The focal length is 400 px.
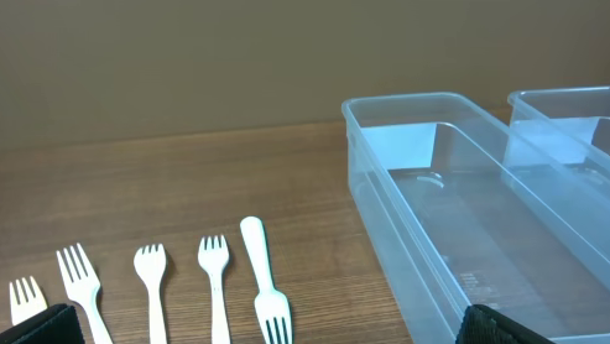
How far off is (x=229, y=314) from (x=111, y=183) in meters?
0.273

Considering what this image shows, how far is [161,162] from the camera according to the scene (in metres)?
0.535

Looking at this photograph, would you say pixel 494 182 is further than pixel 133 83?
No

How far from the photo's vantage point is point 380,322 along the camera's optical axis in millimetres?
307

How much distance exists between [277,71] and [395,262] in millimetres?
366

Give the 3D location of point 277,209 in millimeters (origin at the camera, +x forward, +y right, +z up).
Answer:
(435, -30, -41)

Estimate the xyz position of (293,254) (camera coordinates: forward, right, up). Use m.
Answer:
(0.373, -0.011, -0.077)

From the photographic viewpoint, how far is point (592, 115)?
459mm

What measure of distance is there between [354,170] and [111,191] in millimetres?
292

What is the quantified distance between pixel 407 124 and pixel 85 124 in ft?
1.513

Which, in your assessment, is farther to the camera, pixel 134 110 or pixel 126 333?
pixel 134 110

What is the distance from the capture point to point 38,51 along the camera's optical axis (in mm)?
518

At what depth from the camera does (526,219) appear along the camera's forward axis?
1.327ft

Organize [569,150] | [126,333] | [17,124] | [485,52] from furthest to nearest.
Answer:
[485,52]
[17,124]
[569,150]
[126,333]

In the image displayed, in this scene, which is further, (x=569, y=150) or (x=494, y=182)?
(x=494, y=182)

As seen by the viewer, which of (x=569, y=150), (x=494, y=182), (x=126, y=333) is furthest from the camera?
(x=494, y=182)

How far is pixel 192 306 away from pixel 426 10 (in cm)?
50.1

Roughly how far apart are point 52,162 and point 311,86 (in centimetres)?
39.1

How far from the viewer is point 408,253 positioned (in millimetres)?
270

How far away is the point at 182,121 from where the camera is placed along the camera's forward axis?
606 millimetres

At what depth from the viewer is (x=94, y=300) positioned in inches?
12.65

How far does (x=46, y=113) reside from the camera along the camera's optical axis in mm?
563

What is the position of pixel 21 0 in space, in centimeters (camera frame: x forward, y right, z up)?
(48.5, -36.1, 21.9)
